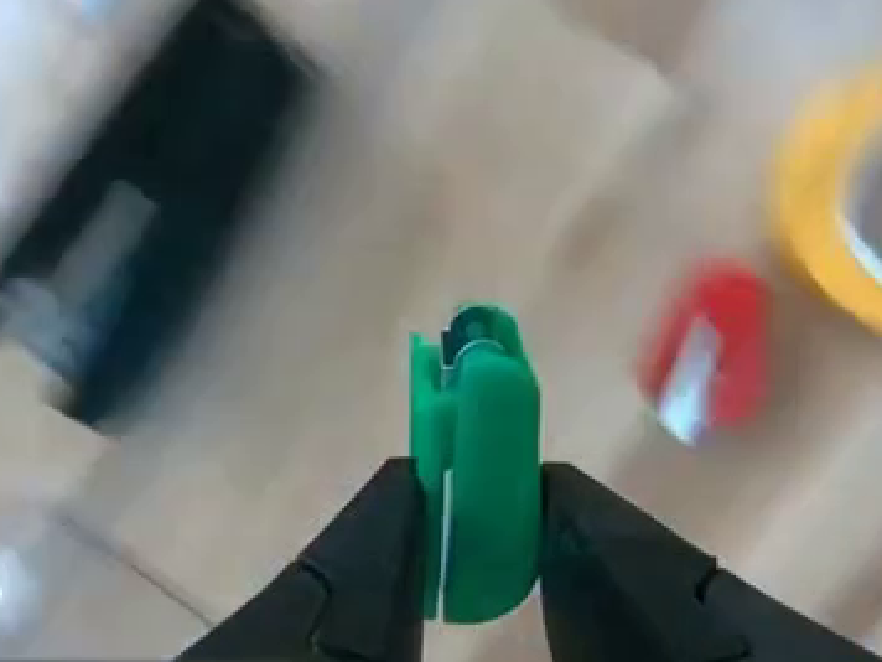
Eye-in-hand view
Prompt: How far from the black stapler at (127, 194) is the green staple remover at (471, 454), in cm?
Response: around 14.7 centimetres

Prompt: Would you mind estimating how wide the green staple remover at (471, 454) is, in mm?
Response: around 15 millimetres

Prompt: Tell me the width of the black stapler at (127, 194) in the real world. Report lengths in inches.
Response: around 1.8 inches

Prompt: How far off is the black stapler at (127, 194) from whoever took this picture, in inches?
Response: around 8.1 inches

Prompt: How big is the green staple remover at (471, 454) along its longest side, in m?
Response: around 0.041 metres

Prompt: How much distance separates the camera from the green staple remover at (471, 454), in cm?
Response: around 9.4 centimetres

